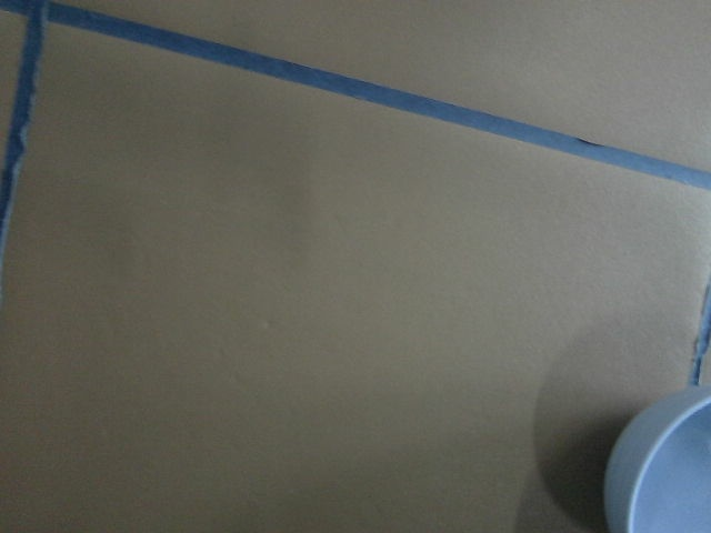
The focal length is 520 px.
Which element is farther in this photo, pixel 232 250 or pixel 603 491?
pixel 603 491

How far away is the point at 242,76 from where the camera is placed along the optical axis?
0.279 m

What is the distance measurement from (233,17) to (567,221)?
220mm

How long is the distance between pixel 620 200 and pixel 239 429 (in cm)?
25.9

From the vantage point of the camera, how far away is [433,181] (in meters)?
0.294

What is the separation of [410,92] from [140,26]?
0.148 m

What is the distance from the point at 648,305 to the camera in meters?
0.314

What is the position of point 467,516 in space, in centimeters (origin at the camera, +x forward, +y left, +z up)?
(30.5, -6.6, -14.6)

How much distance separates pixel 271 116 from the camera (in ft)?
0.924

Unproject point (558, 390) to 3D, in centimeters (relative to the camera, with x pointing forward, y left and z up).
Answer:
(30.9, -12.1, -7.2)

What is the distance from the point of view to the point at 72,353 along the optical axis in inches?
10.82

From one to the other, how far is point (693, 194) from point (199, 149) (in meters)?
0.293

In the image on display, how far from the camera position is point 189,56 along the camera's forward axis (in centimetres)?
27.5

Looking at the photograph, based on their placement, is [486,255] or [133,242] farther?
[486,255]

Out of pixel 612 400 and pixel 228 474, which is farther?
pixel 612 400

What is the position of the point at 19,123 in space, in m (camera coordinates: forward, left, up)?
(0.266, 0.174, 0.075)

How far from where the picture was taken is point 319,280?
0.289 m

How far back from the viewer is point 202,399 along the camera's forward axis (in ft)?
0.932

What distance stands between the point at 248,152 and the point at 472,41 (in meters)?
0.142

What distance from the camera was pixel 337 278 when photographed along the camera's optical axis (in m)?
0.290

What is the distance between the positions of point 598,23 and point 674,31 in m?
0.050
